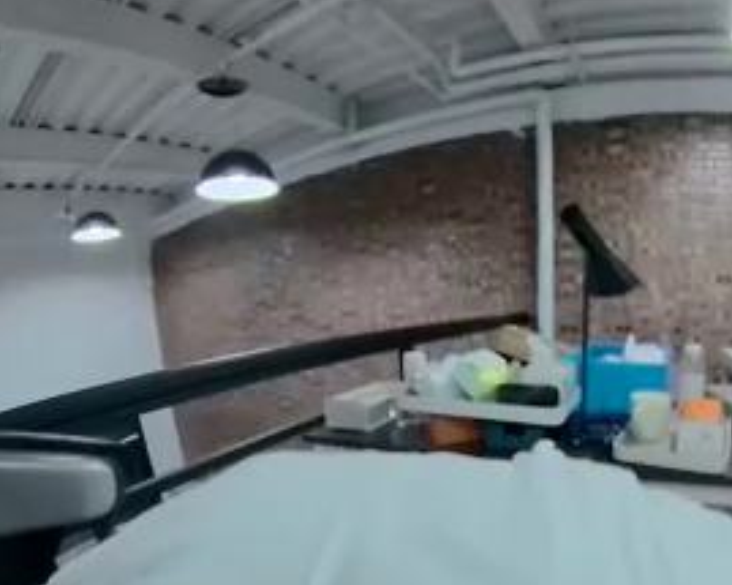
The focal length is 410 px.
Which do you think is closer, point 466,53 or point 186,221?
point 466,53

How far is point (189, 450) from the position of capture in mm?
5921

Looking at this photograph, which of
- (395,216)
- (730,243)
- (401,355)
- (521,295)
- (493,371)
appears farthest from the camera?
(395,216)

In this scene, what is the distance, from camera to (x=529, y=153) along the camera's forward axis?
2933mm

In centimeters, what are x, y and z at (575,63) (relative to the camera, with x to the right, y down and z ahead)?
(114.7, -149.4, 230.5)

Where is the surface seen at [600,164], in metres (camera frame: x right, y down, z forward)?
(1.518, -0.975, 2.587)

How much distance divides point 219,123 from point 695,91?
13.448 ft

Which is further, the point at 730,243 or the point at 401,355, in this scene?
the point at 730,243

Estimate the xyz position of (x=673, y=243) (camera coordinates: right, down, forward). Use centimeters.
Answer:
(192.9, -44.5, 223.8)

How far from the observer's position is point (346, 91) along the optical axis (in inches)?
148.84

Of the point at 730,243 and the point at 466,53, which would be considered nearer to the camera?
the point at 730,243

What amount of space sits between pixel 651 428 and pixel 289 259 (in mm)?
4042

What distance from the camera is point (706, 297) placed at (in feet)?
6.78

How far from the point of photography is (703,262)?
210.1 centimetres

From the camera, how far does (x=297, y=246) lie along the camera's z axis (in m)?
4.35

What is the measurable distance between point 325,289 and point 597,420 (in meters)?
3.40

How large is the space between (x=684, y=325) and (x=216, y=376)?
8.663ft

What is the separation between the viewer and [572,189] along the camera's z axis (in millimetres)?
2704

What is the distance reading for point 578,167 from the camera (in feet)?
8.81

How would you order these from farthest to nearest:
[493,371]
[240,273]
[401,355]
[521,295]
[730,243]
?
[240,273] → [521,295] → [730,243] → [401,355] → [493,371]

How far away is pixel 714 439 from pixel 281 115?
14.495 ft

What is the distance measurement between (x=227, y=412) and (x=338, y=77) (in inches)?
152.46

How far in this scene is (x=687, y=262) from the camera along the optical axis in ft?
7.12
